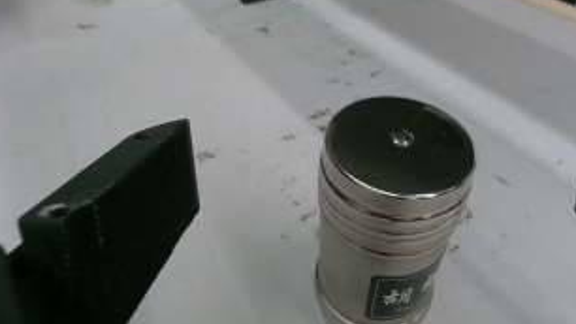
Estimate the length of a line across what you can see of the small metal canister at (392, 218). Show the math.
Actual size ≈ 3.7 cm
Edges: (321, 216), (458, 221)
Size in pixels = √((458 - 321)² + (221 - 216)²) = 137 px
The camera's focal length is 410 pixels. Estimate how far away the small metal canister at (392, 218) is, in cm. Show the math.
Depth = focal length × actual size / size in pixels = 410 × 3.7 / 137 = 11.1 cm
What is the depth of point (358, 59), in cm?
29.6
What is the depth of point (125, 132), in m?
0.22
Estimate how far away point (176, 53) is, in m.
0.29
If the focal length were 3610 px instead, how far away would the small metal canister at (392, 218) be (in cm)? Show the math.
Depth = focal length × actual size / size in pixels = 3610 × 3.7 / 137 = 97.5 cm
